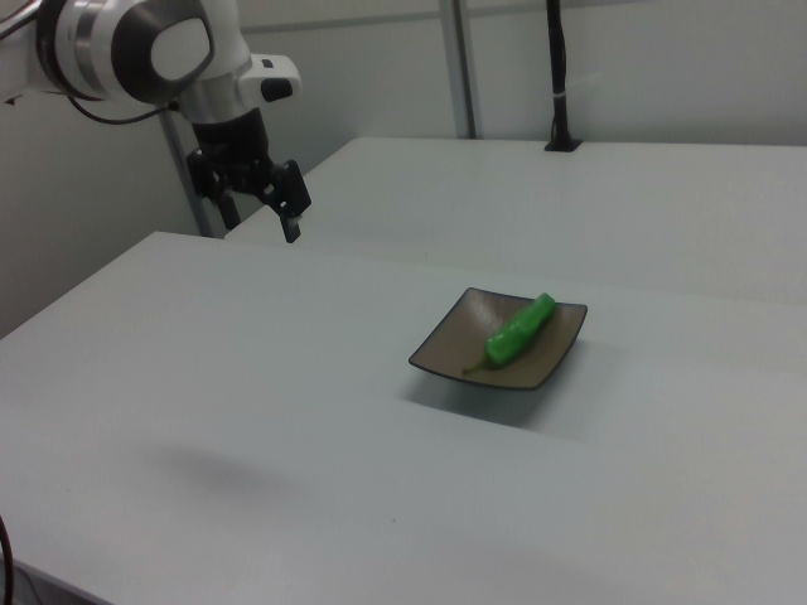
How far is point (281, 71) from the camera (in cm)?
80.2
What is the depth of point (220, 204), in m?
0.931
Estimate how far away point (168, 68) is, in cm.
68.4
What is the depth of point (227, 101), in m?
0.783
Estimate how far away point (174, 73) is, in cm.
69.1
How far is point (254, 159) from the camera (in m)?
0.840
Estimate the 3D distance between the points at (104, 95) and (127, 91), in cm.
3.8
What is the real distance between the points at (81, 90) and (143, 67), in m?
0.084
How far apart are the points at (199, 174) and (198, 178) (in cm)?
0.7
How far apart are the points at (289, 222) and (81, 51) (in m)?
0.295
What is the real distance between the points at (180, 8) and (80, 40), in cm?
9.2
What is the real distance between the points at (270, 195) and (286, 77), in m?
0.138
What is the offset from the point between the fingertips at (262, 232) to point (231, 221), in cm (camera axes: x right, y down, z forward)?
-4.1, -1.5, 0.9
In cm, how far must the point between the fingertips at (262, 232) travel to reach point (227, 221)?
4.6
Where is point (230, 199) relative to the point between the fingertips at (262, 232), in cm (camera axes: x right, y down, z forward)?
-4.0, -4.0, 0.0
